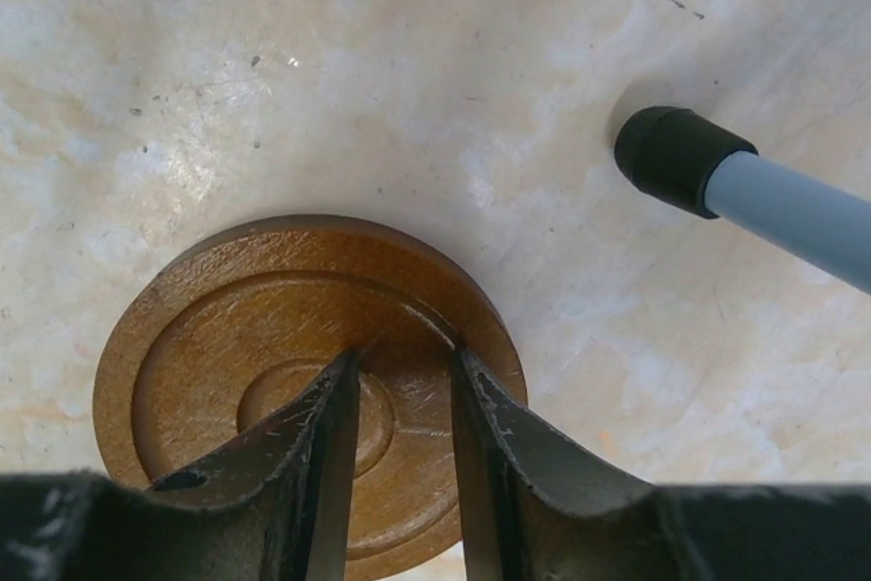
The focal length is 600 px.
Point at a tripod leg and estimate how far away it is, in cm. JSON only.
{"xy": [860, 253], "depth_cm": 9.5}
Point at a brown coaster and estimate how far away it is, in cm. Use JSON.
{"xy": [236, 343], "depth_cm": 14.6}
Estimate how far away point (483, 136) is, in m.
0.138
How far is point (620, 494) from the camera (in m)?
0.065
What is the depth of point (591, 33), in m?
0.132
